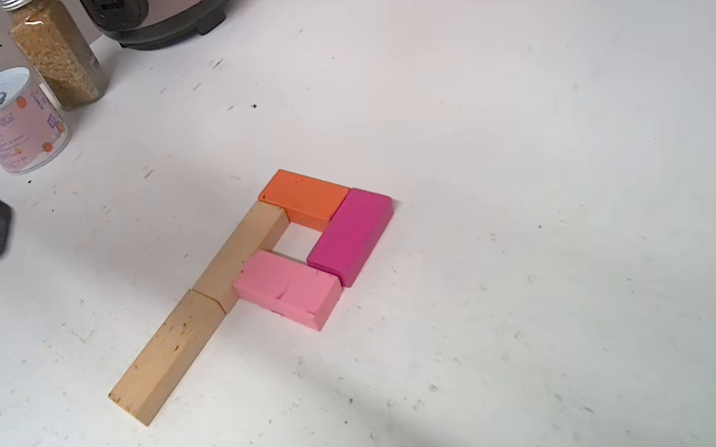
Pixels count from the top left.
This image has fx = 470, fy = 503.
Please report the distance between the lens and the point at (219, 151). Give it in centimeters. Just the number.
39.1

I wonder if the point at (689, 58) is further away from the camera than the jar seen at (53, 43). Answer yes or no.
No

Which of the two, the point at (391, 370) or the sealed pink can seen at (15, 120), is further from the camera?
sealed pink can seen at (15, 120)

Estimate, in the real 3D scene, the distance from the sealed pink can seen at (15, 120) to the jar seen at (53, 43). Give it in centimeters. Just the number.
8.8

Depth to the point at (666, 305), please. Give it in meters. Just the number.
0.250

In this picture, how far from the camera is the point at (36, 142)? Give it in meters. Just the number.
0.417

